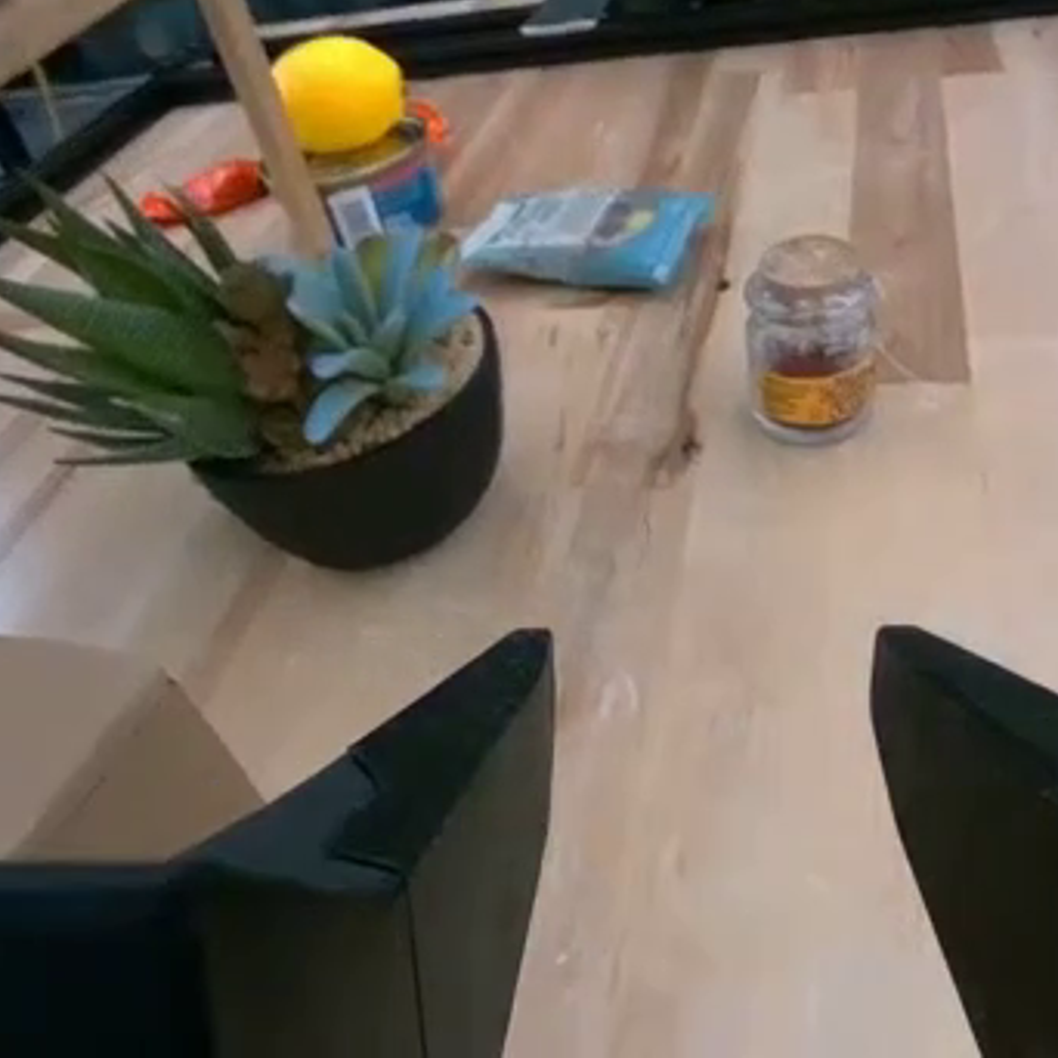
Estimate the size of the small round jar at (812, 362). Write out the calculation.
Physical size ≈ 6.6 cm
Edges: (812, 236), (812, 440)
Apparent size = 440 - 236 = 204 px
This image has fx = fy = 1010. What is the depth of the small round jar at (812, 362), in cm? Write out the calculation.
Depth = focal length × physical size / apparent size = 1010 × 6.6 / 204 = 32.7 cm
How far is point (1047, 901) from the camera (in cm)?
7.0
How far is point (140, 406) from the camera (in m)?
0.268
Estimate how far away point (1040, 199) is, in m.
0.433
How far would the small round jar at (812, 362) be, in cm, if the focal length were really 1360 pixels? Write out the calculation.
Depth = focal length × physical size / apparent size = 1360 × 6.6 / 204 = 44.0 cm
